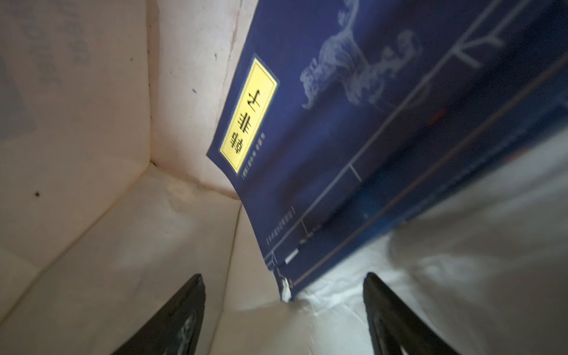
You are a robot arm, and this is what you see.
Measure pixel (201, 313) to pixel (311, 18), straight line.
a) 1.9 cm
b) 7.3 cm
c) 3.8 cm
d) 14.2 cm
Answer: d) 14.2 cm
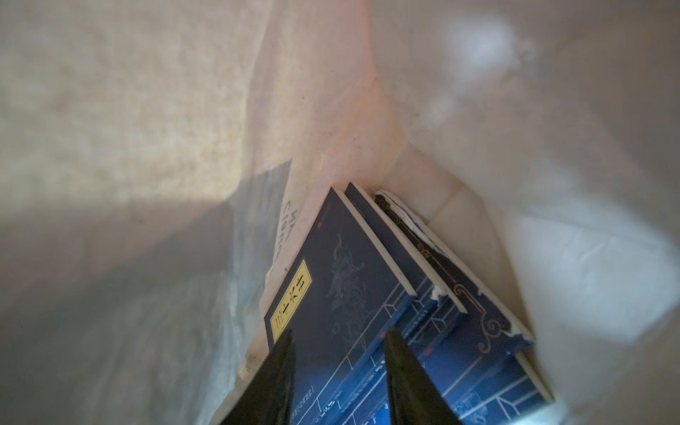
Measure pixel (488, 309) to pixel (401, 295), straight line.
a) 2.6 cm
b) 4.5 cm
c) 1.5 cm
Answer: b) 4.5 cm
